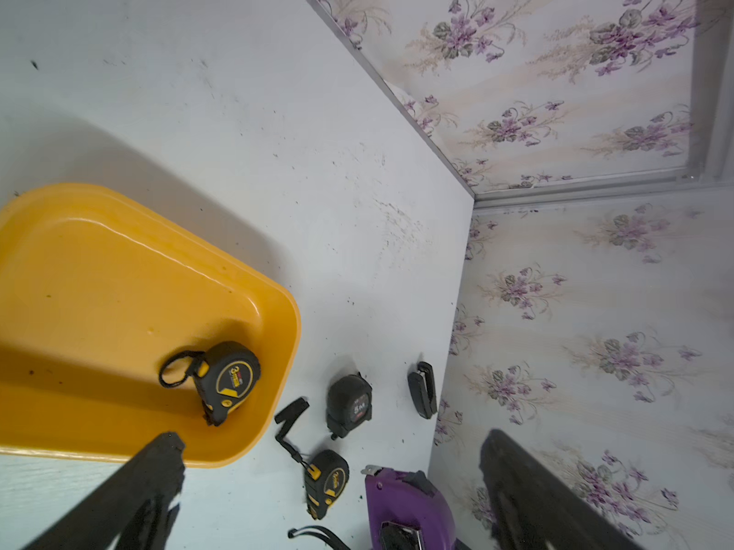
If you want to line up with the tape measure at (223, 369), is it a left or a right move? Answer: Left
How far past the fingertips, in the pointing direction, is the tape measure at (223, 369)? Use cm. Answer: 16.8 centimeters
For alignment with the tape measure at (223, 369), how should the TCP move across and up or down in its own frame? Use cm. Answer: Left 10.7 centimeters, then down 13.0 centimeters
